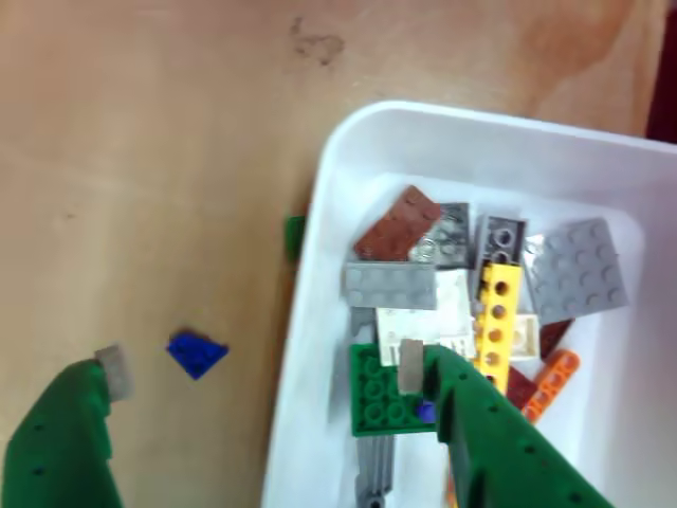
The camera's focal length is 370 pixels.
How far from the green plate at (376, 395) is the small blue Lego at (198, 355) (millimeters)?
90 mm
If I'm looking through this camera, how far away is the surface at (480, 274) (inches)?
6.9 in
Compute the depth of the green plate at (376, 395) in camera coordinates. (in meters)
0.169 m
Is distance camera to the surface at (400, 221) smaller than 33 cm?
yes
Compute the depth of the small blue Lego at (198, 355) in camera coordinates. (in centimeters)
18.5 cm
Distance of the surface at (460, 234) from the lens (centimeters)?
18.0 cm
